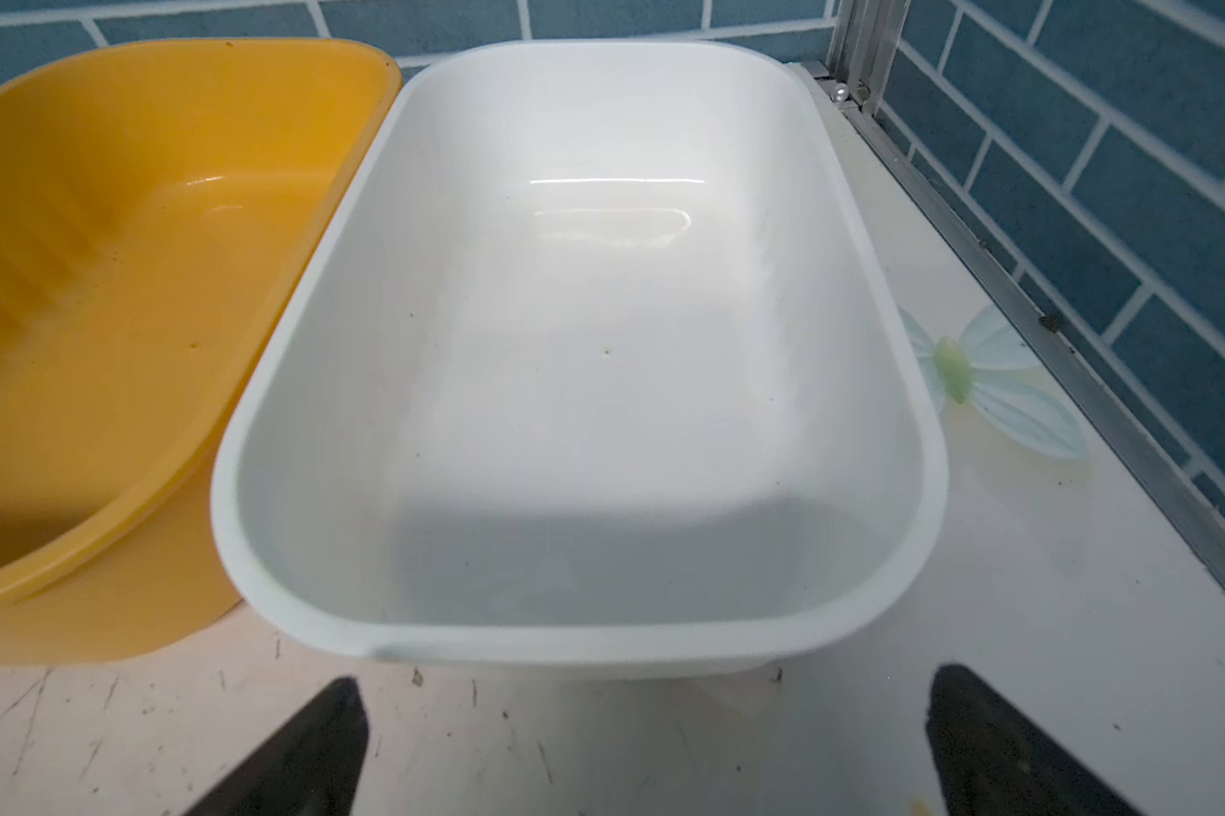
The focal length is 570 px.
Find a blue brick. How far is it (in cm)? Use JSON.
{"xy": [1168, 79], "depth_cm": 24.1}
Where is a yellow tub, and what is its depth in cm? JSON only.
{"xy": [62, 264], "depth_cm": 24.5}
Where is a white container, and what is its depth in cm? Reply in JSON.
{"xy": [585, 447], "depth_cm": 20.7}
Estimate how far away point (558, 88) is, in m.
0.27
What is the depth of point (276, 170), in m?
0.30
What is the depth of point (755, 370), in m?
0.23
